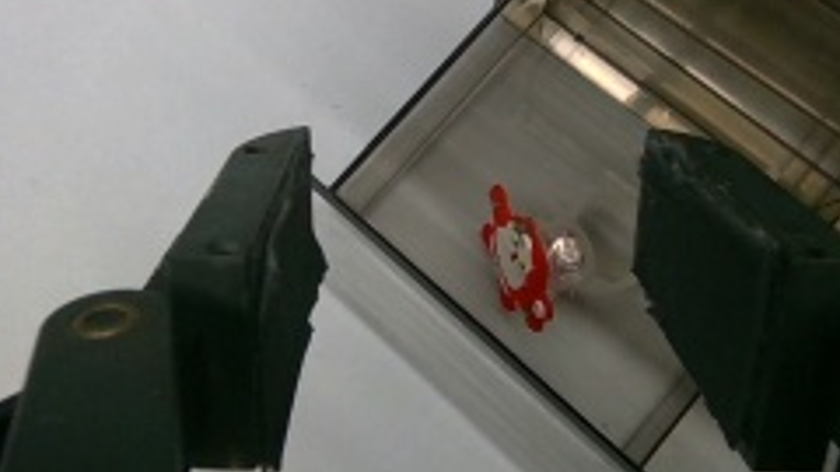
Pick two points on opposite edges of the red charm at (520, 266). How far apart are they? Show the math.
Actual span ≈ 2.9 cm
Opposite edges: (497, 186), (539, 330)
Span in the image = √((539 − 497)² + (330 − 186)²) = 150 px
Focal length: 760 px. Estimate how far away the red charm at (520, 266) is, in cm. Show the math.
Distance = focal length × actual span / span in the image = 760 × 2.9 / 150 = 14.7 cm
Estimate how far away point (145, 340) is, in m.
0.067
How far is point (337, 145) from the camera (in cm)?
17.3
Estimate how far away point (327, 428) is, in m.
0.154
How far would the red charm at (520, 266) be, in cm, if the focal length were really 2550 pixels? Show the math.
Distance = focal length × actual span / span in the image = 2550 × 2.9 / 150 = 49.3 cm
